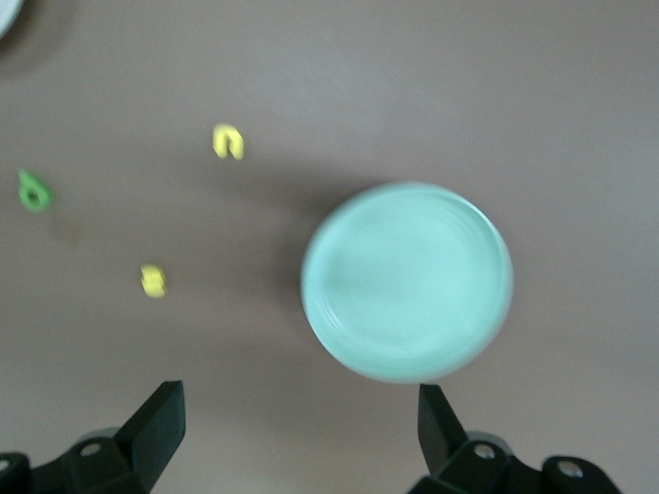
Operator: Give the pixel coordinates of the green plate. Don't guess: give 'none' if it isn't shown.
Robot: (407, 280)
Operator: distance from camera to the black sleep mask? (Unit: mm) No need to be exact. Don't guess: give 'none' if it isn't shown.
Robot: none
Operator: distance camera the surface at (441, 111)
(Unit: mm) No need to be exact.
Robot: 358
